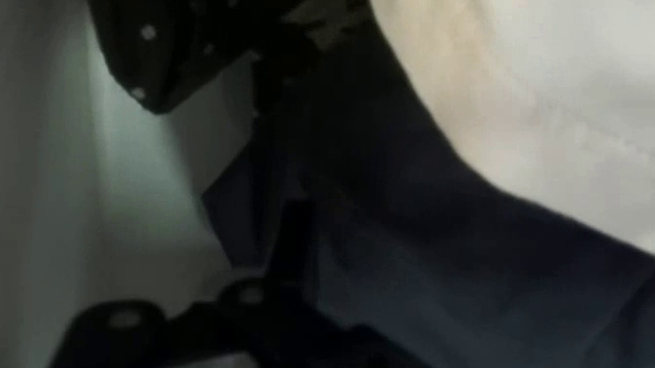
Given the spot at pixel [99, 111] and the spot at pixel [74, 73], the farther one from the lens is the spot at pixel [99, 111].
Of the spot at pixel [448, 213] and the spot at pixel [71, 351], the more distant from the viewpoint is the spot at pixel [448, 213].
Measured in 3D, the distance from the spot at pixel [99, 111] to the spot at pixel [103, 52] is 33 mm.
